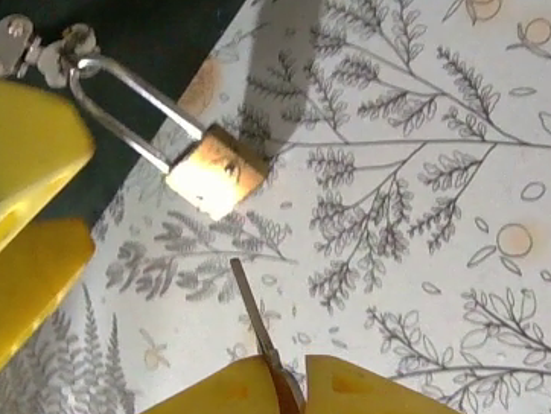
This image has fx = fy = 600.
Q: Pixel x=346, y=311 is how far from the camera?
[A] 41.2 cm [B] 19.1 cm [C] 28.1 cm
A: [B] 19.1 cm
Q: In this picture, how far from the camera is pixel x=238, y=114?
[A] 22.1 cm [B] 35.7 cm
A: [A] 22.1 cm
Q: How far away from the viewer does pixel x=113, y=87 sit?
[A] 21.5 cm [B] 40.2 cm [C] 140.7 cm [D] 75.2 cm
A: [A] 21.5 cm
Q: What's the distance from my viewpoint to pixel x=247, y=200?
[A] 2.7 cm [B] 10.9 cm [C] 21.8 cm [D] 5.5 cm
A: [C] 21.8 cm
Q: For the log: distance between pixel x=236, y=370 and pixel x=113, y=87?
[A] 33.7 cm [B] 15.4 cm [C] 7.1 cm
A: [B] 15.4 cm
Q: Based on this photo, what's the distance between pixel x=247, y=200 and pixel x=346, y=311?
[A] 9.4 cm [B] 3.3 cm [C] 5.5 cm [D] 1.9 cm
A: [C] 5.5 cm
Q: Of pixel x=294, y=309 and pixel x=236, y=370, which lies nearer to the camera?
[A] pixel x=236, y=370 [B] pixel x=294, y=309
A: [A] pixel x=236, y=370
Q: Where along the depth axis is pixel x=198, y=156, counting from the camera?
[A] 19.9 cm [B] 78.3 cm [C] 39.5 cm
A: [A] 19.9 cm
